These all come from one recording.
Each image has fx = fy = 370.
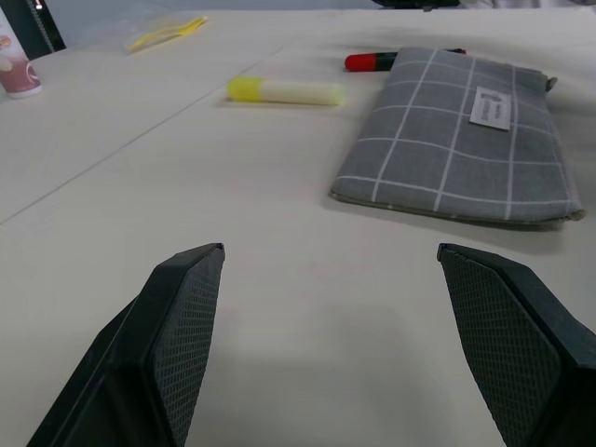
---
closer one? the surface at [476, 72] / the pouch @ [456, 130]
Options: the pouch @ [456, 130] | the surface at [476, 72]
the pouch @ [456, 130]
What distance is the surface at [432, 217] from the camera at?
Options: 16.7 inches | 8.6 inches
8.6 inches
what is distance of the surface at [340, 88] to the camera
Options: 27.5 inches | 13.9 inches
13.9 inches
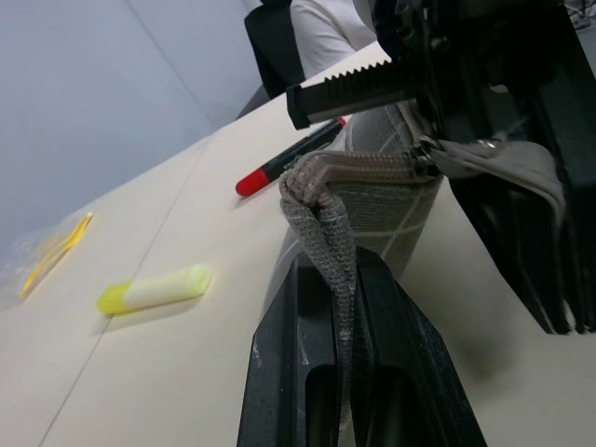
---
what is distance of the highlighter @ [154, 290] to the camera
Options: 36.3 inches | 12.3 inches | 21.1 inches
12.3 inches
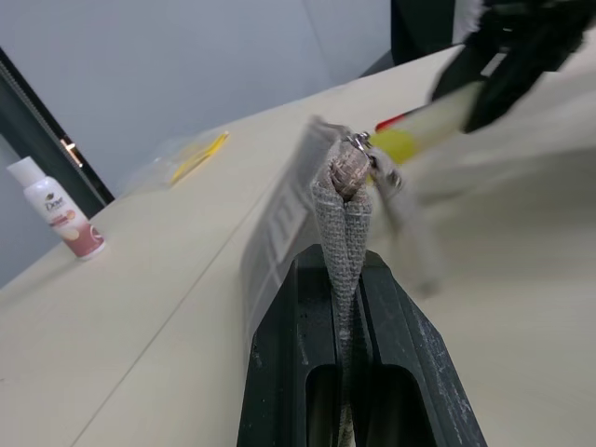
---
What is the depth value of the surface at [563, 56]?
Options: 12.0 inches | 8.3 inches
8.3 inches
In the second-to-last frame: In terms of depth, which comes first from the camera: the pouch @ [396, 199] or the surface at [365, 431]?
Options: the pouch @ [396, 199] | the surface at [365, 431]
the surface at [365, 431]
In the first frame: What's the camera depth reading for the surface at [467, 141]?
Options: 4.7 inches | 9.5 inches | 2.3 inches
9.5 inches
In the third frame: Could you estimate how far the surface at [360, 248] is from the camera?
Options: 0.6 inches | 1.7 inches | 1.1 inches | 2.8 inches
2.8 inches
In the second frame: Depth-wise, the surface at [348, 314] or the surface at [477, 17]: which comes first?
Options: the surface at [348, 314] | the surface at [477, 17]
the surface at [348, 314]
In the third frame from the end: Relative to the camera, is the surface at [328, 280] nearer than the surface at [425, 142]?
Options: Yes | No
Yes
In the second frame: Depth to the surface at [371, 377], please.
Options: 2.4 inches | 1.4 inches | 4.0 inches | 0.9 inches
2.4 inches
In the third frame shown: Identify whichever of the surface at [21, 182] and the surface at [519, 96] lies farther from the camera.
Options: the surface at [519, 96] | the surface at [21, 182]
the surface at [21, 182]
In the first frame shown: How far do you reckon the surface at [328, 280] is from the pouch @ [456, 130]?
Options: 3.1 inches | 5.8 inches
5.8 inches
